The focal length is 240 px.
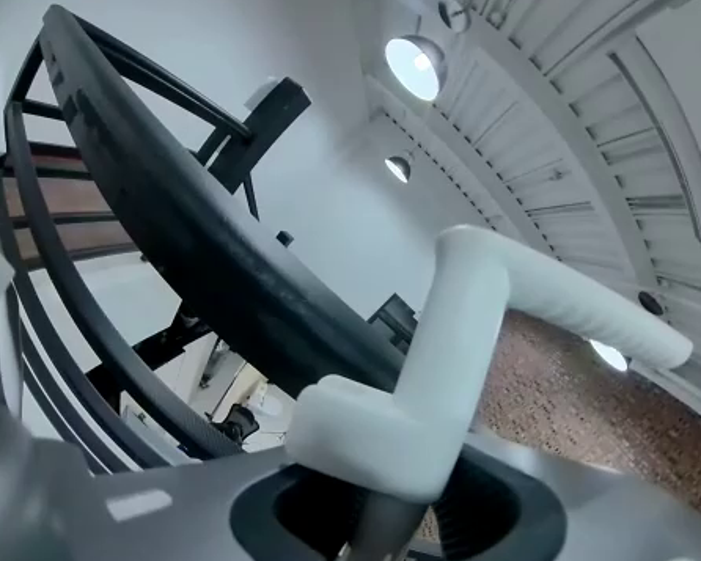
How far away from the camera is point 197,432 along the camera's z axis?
0.223 metres

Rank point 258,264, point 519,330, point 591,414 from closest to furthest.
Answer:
point 258,264
point 591,414
point 519,330

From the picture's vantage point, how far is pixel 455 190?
4871 mm

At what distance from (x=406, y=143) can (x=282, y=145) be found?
262.7 cm

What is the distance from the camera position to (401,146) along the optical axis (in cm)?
494.5

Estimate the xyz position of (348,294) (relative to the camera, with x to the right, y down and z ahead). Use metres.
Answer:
(-0.063, 0.336, 5.748)

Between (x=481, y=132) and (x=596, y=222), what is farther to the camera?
(x=481, y=132)

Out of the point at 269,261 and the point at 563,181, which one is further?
the point at 563,181

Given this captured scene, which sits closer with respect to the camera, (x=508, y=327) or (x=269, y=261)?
(x=269, y=261)

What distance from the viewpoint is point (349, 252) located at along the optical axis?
18.191 feet

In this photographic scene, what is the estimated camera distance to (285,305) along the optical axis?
151mm

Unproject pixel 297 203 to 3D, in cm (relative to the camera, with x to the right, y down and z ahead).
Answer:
(-123.4, -177.4, 552.8)

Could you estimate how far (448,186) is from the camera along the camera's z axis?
192.37 inches

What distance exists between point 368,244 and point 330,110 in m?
2.811

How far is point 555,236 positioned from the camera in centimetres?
282.5

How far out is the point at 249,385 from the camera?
4.345 metres

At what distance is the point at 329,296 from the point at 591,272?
13.929 feet

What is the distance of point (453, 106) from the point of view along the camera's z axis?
2.776 metres

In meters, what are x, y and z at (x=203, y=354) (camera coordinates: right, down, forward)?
(-2.316, 1.068, 3.417)

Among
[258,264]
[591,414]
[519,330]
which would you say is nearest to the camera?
[258,264]

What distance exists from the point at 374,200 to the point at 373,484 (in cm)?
554.6

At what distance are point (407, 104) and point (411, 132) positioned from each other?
157.4 cm

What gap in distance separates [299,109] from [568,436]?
4.435 metres
